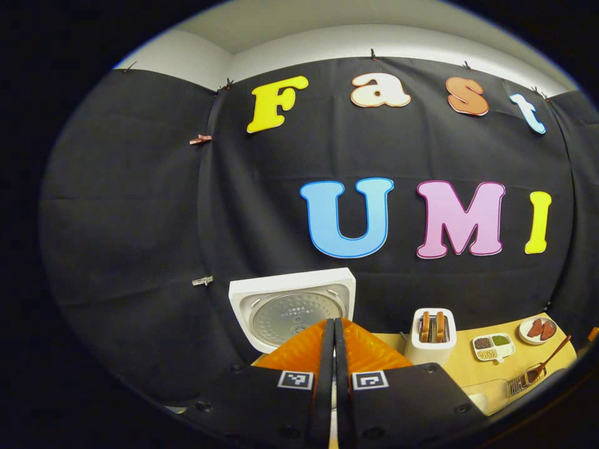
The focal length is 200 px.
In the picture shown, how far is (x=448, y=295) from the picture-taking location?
0.505 metres

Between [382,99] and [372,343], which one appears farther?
[382,99]

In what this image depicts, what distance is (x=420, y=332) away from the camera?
1.228 feet

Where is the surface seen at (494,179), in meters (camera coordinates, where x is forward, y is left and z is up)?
(0.394, -0.618, 0.178)

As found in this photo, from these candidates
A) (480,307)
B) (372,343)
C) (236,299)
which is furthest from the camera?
(480,307)

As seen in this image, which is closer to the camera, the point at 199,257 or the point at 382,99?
the point at 382,99

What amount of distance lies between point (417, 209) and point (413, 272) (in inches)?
9.44

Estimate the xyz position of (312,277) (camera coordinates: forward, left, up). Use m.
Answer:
(0.338, -0.021, -0.105)

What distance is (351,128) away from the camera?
2.030ft

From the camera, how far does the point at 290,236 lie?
2.461ft

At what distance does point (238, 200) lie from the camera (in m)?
0.798

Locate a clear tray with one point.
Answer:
(486, 395)

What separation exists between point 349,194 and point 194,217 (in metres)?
0.699

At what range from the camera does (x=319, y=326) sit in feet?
0.409

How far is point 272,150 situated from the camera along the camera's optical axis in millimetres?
754

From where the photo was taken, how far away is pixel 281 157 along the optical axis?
737 millimetres

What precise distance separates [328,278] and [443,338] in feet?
1.235

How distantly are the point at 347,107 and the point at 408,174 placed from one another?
1.220ft

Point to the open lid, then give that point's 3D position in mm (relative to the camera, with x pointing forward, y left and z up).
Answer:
[293, 306], at (334, 15, -168)
